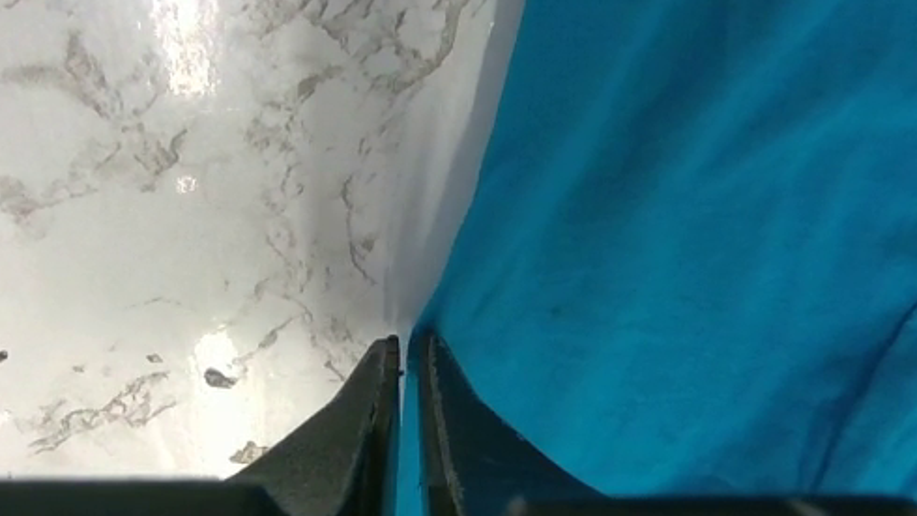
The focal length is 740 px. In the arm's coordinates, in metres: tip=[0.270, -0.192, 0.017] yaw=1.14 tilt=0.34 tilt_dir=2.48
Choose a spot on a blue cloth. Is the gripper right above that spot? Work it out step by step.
Blue cloth: at (723, 281)
Spot straight below the gripper: (404, 334)
Error right in the image ≈ 0.065 m
Error up in the image ≈ 0.014 m
Image right, in the arm's axes = (cos(yaw), sin(yaw)) = (cos(1.14), sin(1.14)) = (0.418, 0.909)
Image up, in the arm's axes = (-sin(yaw), cos(yaw)) = (-0.909, 0.418)
Move = error right × image right + error up × image up = 0.065 × (0.418, 0.909) + 0.014 × (-0.909, 0.418) = (0.014, 0.065) m
Target = tip + move = (0.270, -0.192) + (0.014, 0.065) = (0.284, -0.127) m
Length of the move = √(0.014² + 0.065²) = 0.066 m
Lined up (within 0.02 m)? 0.066 ≥ 0.02, so no
